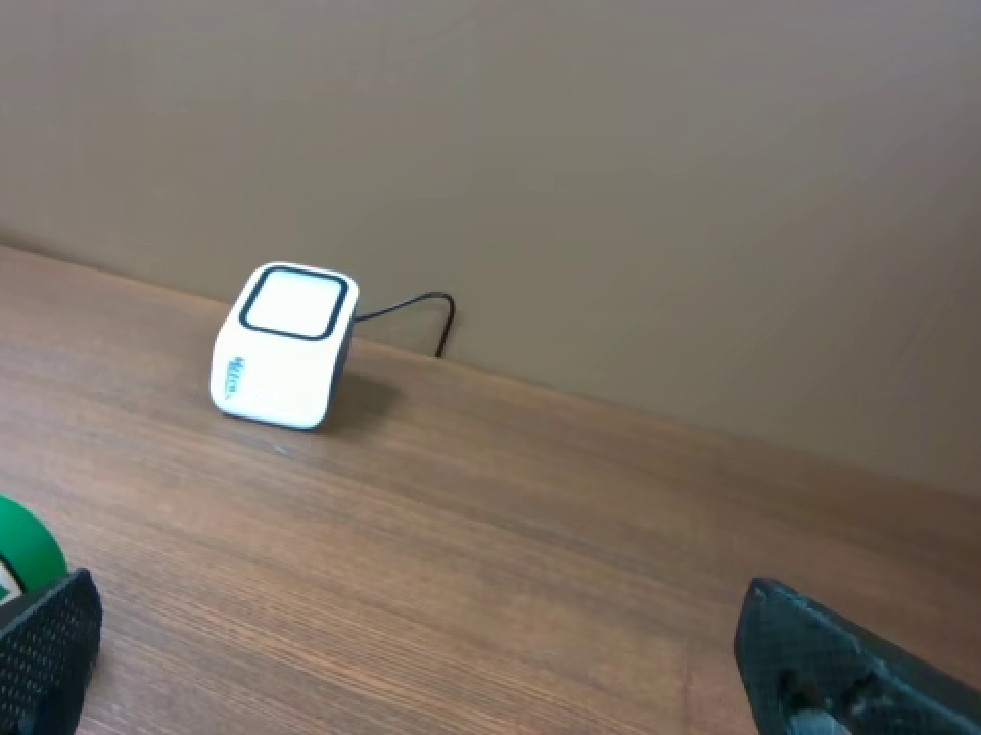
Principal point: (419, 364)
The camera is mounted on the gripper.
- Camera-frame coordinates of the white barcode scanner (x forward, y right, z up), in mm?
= (496, -98, 27)
